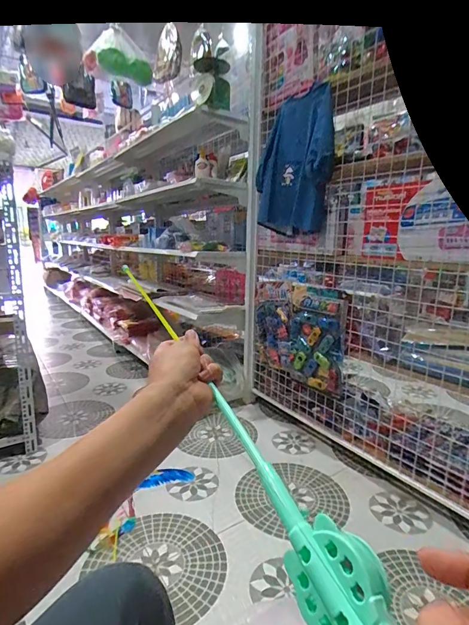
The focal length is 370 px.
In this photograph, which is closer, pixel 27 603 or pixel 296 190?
pixel 27 603

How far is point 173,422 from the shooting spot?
345mm

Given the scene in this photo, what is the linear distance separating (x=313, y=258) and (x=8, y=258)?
3.720ft

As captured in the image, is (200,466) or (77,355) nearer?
(200,466)

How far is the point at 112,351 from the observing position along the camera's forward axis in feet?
8.646

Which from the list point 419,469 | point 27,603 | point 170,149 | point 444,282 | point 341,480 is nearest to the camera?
point 27,603

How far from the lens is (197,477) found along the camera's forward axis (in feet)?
4.427

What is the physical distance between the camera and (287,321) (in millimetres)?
1599

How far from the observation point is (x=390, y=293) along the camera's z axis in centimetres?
122.8

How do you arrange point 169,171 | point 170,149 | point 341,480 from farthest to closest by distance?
point 169,171, point 170,149, point 341,480

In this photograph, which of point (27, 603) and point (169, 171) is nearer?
point (27, 603)

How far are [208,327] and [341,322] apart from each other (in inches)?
48.48

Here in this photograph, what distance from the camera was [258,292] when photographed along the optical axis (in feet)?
5.758

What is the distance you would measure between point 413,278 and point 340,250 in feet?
0.993

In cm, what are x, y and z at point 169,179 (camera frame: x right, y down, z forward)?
(-43.3, -88.8, 247.3)

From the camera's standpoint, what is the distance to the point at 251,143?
1712 mm

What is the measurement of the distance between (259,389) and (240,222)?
0.906 m

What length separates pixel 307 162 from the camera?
53.18 inches

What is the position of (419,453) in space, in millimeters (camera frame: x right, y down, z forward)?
(607, 462, 1215)

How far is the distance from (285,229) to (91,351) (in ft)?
6.030

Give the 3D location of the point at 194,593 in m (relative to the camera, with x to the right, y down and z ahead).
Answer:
(-0.100, 0.696, 0.919)

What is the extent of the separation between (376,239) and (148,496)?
1155mm

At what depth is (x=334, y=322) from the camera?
1.402 metres
